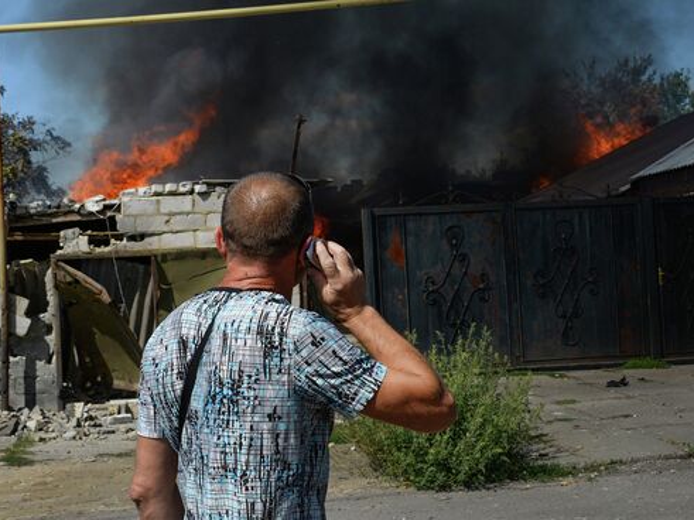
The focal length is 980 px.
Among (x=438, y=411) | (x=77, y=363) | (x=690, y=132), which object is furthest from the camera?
(x=690, y=132)

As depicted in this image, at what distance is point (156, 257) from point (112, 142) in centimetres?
1391

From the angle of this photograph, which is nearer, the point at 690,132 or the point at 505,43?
the point at 690,132

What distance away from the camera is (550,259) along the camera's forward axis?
1084 centimetres

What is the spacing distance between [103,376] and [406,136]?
14230mm

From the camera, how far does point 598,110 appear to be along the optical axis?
89.2 feet

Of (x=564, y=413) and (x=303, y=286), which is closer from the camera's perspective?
(x=564, y=413)

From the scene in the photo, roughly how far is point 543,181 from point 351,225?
735 cm

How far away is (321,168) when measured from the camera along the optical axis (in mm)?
24658

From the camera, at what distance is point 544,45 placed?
25.6m

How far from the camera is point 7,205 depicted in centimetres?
1227

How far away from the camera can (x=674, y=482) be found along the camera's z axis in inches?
229

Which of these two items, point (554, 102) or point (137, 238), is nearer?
point (137, 238)

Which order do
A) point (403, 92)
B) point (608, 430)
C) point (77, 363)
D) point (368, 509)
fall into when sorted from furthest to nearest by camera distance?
1. point (403, 92)
2. point (77, 363)
3. point (608, 430)
4. point (368, 509)

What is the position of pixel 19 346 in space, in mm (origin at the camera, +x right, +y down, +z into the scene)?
(-3584, 950, 10822)

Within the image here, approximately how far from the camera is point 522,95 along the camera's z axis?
25.3m

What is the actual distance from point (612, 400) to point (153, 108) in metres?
18.3

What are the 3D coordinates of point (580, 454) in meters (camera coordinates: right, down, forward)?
(1.57, 1.31, 6.60)

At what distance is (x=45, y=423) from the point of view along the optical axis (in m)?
9.50

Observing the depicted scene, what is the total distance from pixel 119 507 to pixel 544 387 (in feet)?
16.7

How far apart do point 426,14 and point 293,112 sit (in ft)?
14.4

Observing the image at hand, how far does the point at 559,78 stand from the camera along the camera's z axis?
2593 cm

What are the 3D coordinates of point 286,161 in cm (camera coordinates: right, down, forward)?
(-146, -237, 2374)
